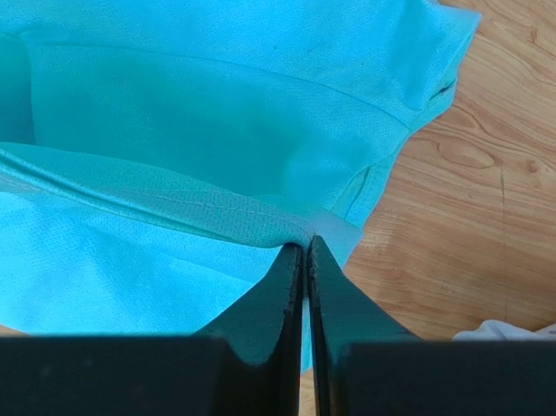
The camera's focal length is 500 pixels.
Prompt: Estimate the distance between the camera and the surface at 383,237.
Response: 30.1 cm

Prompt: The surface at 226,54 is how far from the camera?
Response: 24.5 cm

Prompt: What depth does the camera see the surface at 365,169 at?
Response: 27.2 cm

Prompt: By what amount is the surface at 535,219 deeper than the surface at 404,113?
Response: 6.0 cm

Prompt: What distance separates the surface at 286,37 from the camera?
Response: 24.7 cm

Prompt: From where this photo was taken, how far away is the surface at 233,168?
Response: 26.2 cm

